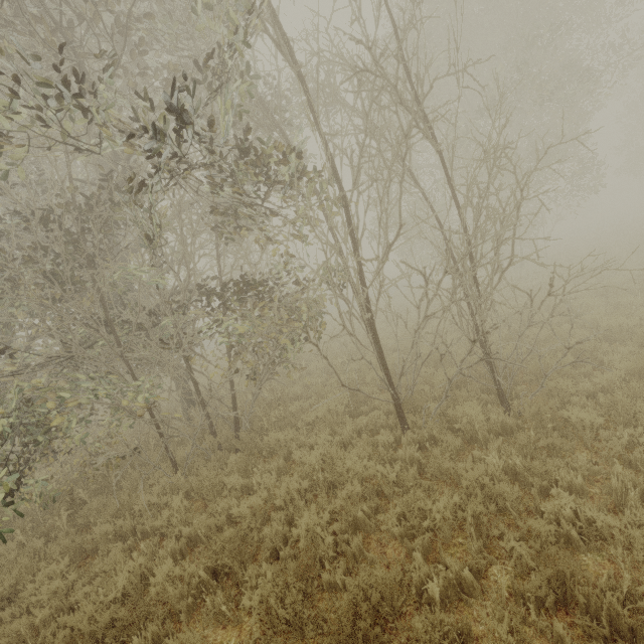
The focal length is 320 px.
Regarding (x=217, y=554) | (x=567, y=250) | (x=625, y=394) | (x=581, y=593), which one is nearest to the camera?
(x=581, y=593)

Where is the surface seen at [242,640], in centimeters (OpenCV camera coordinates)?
(-89, 353, 357)

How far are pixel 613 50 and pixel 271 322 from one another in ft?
64.0

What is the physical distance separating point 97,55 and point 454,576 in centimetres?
660

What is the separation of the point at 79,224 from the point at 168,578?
585 centimetres

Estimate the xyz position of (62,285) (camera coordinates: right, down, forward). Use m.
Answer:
(-4.99, -0.71, 6.20)

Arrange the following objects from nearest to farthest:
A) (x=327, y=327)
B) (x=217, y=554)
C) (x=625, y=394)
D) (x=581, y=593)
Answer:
(x=581, y=593), (x=217, y=554), (x=625, y=394), (x=327, y=327)

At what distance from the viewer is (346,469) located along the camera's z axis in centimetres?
544

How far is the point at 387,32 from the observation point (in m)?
15.6

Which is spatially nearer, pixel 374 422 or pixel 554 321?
pixel 374 422

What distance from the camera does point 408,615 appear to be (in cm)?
336

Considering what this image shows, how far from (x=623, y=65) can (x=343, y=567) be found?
21775 millimetres

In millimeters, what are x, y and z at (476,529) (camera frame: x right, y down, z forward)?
(1835, 2469, 3826)

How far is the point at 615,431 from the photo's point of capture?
5.07 m

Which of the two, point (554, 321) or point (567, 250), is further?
point (567, 250)

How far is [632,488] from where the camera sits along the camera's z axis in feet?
11.7

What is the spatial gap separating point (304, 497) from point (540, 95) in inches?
585

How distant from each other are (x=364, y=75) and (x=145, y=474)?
314 inches

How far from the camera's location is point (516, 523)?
157 inches

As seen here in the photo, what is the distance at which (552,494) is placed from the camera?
3953 millimetres

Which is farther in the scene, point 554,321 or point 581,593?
point 554,321

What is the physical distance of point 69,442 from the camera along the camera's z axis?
5.83 meters

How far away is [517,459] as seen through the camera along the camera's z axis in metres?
4.44
